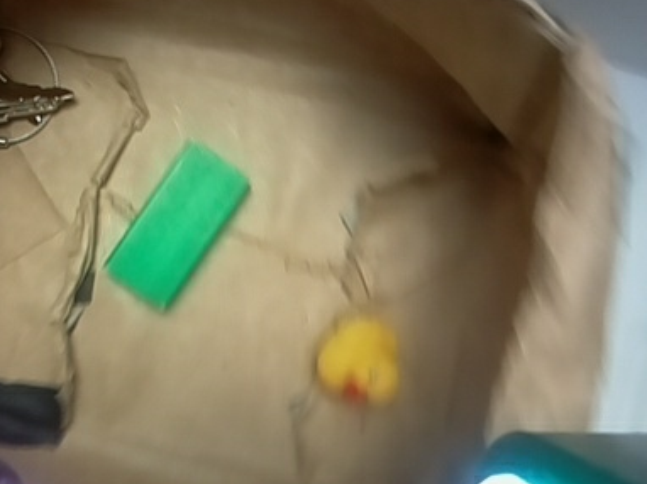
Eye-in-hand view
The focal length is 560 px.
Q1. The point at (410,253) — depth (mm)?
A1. 234 mm

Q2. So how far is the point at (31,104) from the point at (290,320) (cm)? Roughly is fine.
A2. 14 cm

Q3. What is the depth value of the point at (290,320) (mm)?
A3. 228 mm

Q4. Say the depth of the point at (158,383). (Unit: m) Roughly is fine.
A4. 0.22 m

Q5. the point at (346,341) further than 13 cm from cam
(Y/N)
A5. Y

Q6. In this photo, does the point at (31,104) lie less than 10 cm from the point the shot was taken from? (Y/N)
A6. N

